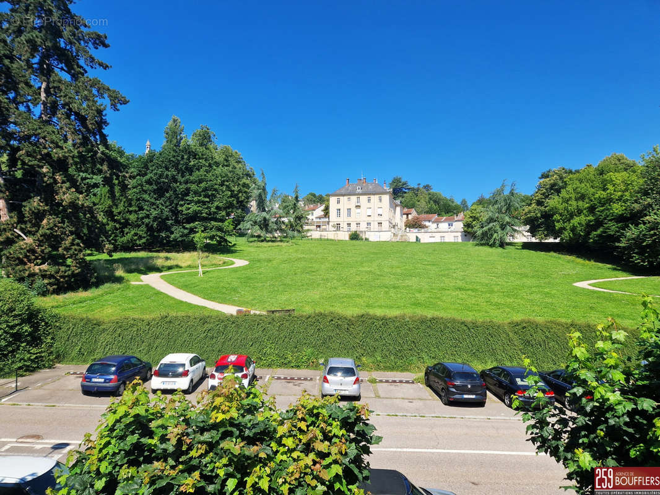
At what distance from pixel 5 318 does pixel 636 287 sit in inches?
1884

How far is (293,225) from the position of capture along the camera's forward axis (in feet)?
214

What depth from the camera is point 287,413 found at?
4766 millimetres

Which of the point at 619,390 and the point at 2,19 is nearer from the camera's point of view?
the point at 619,390

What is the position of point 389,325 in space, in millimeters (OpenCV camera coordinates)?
(3182, 4181, 18188)

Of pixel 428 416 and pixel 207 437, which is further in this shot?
pixel 428 416

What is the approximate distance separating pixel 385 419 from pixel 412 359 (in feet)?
19.5

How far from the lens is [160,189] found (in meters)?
50.2

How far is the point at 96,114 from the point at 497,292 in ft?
132

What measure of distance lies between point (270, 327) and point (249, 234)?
46.4 meters

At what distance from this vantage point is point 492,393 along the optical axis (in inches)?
615

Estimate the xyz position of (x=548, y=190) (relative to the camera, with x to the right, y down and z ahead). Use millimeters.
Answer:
(40736, -10544, 62906)

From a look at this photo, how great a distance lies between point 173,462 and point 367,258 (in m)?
45.3

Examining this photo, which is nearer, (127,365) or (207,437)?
(207,437)

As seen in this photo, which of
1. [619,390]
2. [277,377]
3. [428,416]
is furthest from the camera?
[277,377]

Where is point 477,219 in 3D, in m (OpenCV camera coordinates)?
(34.68, -6.47, 79.38)

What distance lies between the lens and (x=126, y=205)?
167ft

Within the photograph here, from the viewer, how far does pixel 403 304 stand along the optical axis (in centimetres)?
2686

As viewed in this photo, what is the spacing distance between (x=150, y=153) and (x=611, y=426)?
5980 cm

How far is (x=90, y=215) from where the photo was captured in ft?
99.8

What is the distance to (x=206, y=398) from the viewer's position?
18.0 ft

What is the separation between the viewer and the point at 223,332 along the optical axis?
60.0 feet

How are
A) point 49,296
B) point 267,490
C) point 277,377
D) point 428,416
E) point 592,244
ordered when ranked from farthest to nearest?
point 592,244
point 49,296
point 277,377
point 428,416
point 267,490
